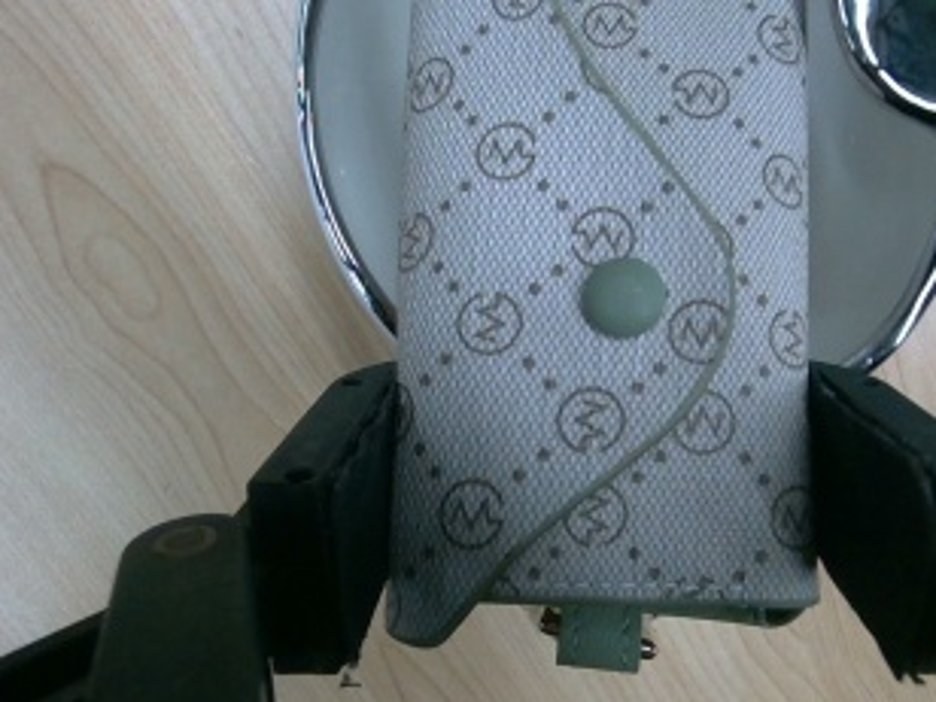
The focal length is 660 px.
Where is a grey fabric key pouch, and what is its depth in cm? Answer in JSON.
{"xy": [603, 305], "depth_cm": 8.3}
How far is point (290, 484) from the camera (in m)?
0.06
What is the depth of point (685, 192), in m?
0.09
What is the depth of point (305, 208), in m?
0.19
